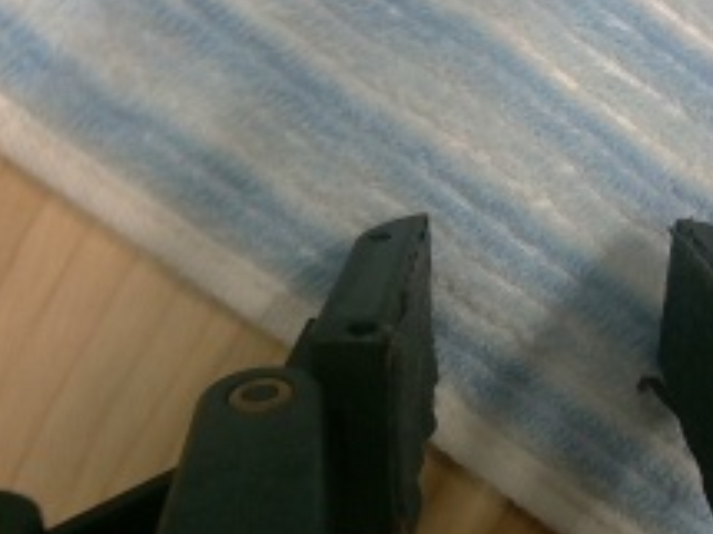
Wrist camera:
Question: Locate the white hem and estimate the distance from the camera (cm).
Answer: (84,180), 14 centimeters

